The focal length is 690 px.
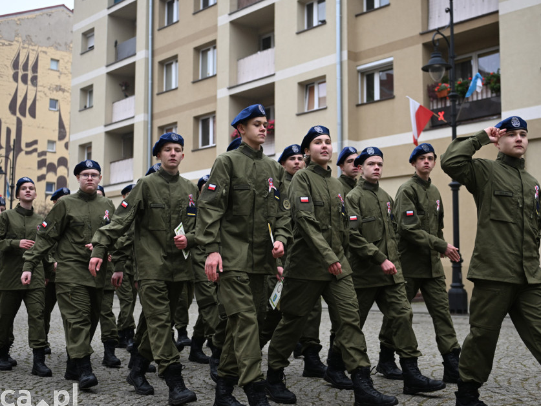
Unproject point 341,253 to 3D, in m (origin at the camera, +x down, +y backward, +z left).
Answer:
(0.44, -6.03, -0.62)

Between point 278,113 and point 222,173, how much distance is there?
711 inches

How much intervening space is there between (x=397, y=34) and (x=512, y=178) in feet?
51.9

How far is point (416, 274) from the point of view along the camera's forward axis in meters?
6.95

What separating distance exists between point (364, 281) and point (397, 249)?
1.80ft

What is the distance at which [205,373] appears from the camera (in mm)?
7543

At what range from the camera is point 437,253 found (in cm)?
696

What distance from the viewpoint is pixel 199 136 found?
90.3ft

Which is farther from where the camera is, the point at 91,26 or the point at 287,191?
the point at 91,26

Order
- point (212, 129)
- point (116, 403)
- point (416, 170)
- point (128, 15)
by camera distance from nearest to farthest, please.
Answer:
point (116, 403)
point (416, 170)
point (212, 129)
point (128, 15)

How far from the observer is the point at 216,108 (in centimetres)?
2631

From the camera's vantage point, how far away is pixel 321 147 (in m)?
6.18

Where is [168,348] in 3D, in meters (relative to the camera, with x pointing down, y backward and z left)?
(1.27, -6.06, 0.89)

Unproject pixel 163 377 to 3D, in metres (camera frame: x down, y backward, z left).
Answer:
(1.63, -6.45, 0.99)

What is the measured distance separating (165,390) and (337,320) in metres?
1.94

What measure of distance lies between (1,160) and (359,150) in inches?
1362

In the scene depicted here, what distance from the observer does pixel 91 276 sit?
7.33m

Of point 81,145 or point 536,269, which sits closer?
point 536,269

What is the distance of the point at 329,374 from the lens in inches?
261

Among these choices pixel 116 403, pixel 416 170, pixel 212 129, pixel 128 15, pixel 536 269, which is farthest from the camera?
pixel 128 15

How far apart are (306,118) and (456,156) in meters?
17.4

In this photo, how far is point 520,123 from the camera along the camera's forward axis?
527cm

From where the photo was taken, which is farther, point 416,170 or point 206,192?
point 416,170
